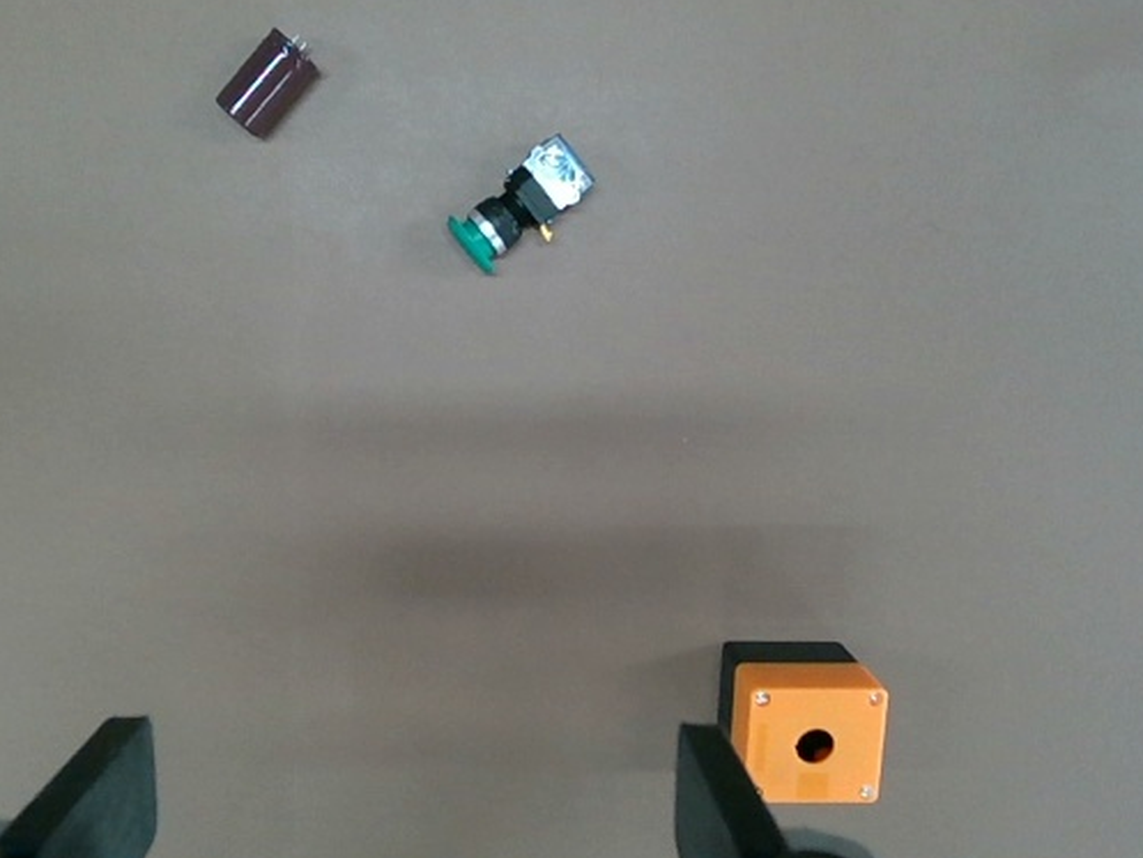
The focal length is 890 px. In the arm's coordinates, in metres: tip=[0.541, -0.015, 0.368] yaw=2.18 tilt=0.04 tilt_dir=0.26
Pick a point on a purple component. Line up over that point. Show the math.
Purple component: pixel (279, 70)
Spot straight below the gripper: (465, 424)
Offset right in the image ≈ -0.095 m
Offset up in the image ≈ 0.197 m
Image right, in the arm's axes = (cos(yaw), sin(yaw)) = (cos(2.18), sin(2.18)) = (-0.572, 0.820)
Image up, in the arm's axes = (-sin(yaw), cos(yaw)) = (-0.820, -0.572)
Move = offset right * image right + offset up * image up = -0.095 * (-0.572, 0.820) + 0.197 * (-0.820, -0.572) = (-0.107, -0.191) m
Target = tip + move = (0.541, -0.015) + (-0.107, -0.191) = (0.434, -0.206) m
Length of the move = sqrt((-0.107)^2 + (-0.191)^2) = 0.219 m
Lined up to begin with (within 0.02 m)? 0.219 >= 0.02, so no
